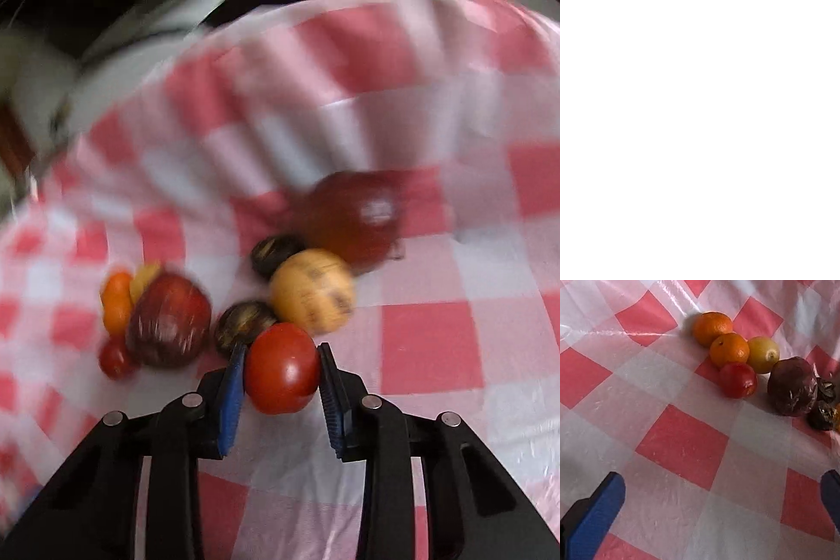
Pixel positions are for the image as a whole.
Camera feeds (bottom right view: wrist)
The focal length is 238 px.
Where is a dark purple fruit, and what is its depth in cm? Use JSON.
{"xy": [793, 392], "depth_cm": 22.2}
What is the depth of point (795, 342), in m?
0.32
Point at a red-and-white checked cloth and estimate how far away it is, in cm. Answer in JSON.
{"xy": [682, 439], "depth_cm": 17.4}
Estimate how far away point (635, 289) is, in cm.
21.0
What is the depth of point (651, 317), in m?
0.24
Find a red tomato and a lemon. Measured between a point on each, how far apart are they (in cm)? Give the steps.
Red tomato: at (737, 380), depth ≈ 21.6 cm
Lemon: at (763, 354), depth ≈ 26.0 cm
Difference across the image ≈ 4.8 cm
Depth difference = 26.0 − 21.6 = 4.4 cm
Total distance = √(difference across the image² + depth difference²) = √(4.8² + 4.4²) = 6.5 cm
